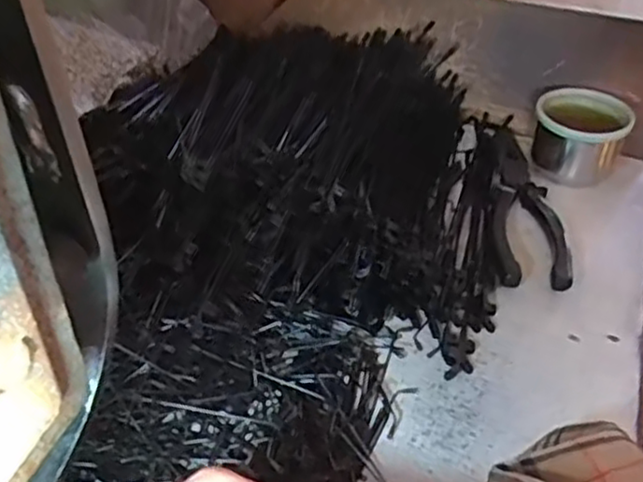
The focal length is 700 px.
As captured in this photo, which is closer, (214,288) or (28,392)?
(28,392)

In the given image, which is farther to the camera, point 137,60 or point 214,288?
point 137,60

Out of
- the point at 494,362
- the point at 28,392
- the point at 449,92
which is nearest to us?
the point at 28,392

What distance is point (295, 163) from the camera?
46.0 centimetres

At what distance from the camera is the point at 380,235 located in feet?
1.431

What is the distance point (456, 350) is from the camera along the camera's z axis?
415mm

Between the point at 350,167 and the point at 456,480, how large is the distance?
0.215 meters

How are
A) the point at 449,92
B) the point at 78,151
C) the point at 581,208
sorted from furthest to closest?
the point at 449,92
the point at 581,208
the point at 78,151

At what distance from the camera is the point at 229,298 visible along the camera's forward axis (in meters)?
0.410

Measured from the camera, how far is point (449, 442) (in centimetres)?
37.5

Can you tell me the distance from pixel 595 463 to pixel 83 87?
44.2cm

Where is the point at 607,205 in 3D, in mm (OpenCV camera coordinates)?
(218, -28, 538)

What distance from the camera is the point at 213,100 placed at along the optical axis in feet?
1.618

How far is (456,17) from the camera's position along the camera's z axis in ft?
1.876

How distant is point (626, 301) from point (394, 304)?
0.512 feet

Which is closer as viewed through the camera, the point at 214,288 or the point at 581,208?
the point at 214,288

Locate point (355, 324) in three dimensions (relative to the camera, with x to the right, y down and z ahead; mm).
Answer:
(21, 51, 425)

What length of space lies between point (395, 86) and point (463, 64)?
0.328 ft

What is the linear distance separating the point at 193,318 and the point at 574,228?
0.285m

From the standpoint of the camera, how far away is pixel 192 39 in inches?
23.96

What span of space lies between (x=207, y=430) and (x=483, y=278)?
0.671ft

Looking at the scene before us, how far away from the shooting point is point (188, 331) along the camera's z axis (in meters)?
0.387

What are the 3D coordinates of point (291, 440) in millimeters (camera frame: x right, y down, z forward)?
(-15, 101, 355)
